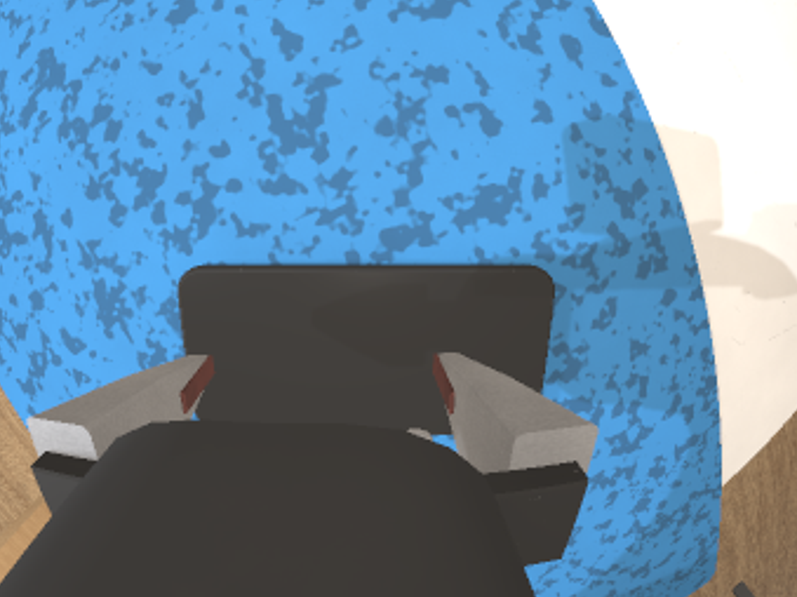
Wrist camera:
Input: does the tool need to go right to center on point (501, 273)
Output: yes
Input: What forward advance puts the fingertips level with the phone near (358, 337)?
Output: 0.05 m
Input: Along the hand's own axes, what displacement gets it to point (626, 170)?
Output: right by 0.13 m / up by 0.06 m / forward by 0.06 m
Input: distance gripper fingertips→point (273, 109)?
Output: 0.10 m
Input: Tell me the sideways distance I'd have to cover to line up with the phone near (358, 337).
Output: right by 0.01 m
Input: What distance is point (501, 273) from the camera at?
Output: 0.16 m
